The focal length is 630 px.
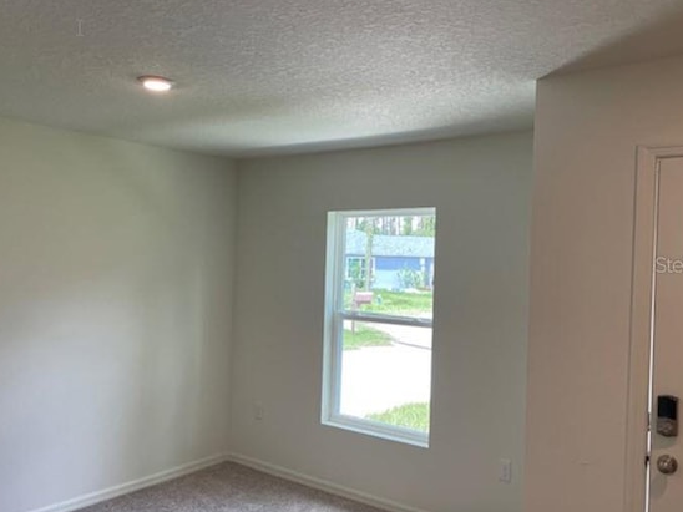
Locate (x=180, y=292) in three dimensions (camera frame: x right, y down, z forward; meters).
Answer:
(-1.12, 0.25, 4.40)

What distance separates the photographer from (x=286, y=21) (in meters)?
1.89

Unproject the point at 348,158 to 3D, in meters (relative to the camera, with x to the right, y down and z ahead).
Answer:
(0.05, -0.64, 4.14)

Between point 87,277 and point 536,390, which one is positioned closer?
point 536,390

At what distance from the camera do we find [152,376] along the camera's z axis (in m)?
4.24

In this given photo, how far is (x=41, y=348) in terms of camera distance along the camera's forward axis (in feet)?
11.9

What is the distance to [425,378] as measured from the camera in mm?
3873

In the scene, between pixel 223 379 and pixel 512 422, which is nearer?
pixel 512 422

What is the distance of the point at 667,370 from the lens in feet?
6.92

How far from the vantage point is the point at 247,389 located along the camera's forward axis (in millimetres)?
4663

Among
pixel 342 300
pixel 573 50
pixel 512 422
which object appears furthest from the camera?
pixel 342 300

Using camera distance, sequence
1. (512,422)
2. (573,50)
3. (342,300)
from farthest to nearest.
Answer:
(342,300), (512,422), (573,50)

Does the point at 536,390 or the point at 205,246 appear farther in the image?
the point at 205,246

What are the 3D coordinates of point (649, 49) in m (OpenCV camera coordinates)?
(1.00, -0.67, 2.03)

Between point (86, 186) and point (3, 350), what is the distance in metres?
1.06

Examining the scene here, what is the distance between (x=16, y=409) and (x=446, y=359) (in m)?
2.43

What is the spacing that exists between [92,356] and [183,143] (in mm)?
1445

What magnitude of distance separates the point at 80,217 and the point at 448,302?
2.24 meters

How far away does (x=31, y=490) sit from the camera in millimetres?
3590

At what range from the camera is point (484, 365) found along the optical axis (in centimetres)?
351

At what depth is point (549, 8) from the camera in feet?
5.70

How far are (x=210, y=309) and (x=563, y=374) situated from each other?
9.54ft

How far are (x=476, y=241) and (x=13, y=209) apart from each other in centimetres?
257
